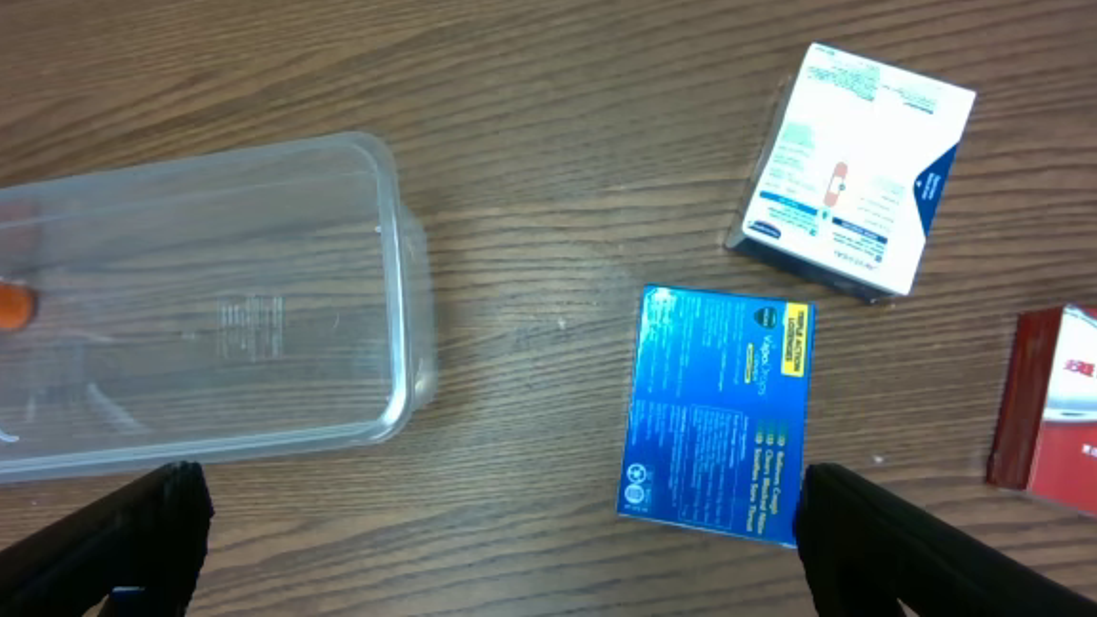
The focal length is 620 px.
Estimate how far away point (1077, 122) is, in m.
0.32
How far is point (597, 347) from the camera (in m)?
0.33
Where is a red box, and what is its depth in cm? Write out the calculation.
Location: (1052, 438)
Opposite edges: (1047, 311), (1047, 499)
Size in the image = 499 − 311 = 188 px
Physical size ≈ 8.5 cm
Distance from the camera = focal length × physical size / size in the image = 620 × 8.5 / 188 = 28.0 cm
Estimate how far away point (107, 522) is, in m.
0.07
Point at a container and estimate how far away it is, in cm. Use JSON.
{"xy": [225, 341], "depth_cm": 36.7}
